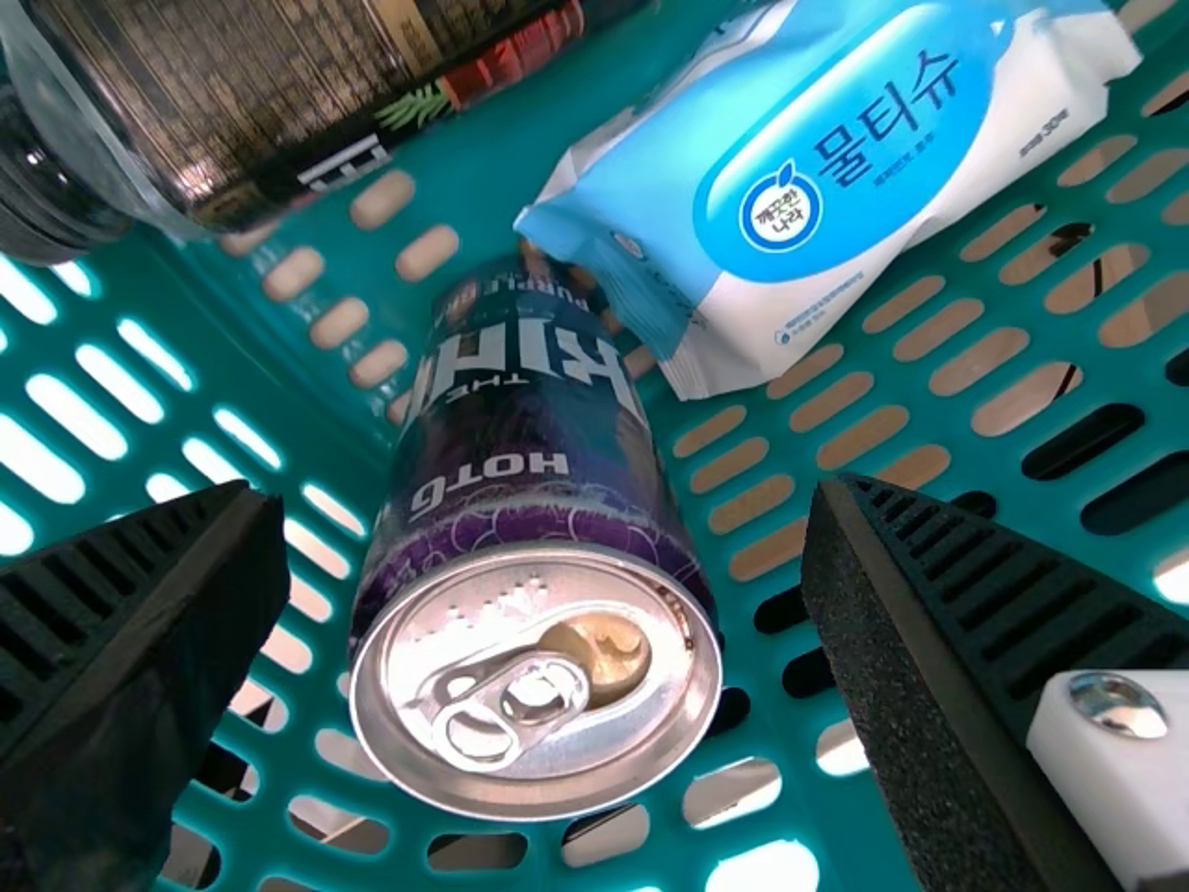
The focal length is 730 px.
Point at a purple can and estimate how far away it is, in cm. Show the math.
Location: (534, 649)
Edges: (355, 606), (669, 491)
Apparent span = √((669 - 355)² + (606 - 491)²) = 334 px
True span ≈ 5.1 cm
Distance = focal length × true span / apparent span = 730 × 5.1 / 334 = 11.1 cm
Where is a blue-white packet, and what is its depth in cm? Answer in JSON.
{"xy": [831, 131], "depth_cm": 16.8}
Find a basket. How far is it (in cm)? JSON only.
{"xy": [168, 367], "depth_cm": 20.2}
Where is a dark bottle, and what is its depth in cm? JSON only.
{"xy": [195, 119], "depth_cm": 14.3}
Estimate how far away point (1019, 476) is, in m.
0.152
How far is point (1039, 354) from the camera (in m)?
0.169
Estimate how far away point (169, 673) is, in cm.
8.1
